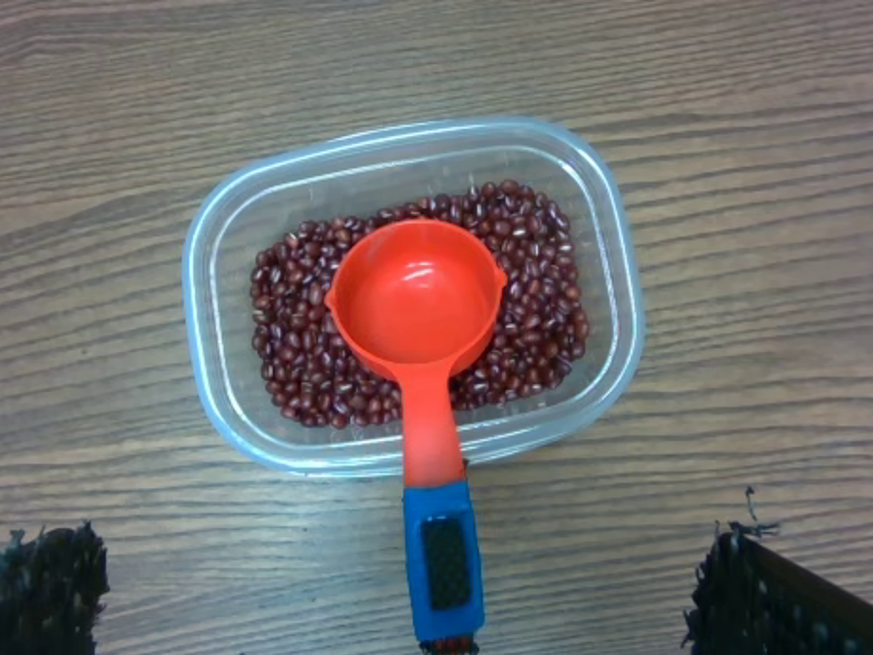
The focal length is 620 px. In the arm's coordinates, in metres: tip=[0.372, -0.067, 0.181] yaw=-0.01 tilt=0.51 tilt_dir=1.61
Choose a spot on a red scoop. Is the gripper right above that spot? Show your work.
Red scoop: pixel (417, 311)
Where the gripper would land: (418, 472)
Error right in the picture ≈ -0.002 m
Error up in the picture ≈ 0.059 m
Picture right, in the arm's axes = (cos(yaw), sin(yaw)) = (cos(-0.01), sin(-0.01)) = (1.000, -0.010)
Picture up, in the arm's axes = (-sin(yaw), cos(yaw)) = (0.010, 1.000)
Move = error right * picture right + error up * picture up = -0.002 * (1.000, -0.010) + 0.059 * (0.010, 1.000) = (-0.001, 0.059) m
Target = tip + move = (0.372, -0.067) + (-0.001, 0.059) = (0.371, -0.008) m
Length of the move = sqrt((-0.001)^2 + 0.059^2) = 0.059 m
Lined up (within 0.02 m)? 0.059 >= 0.02, so no
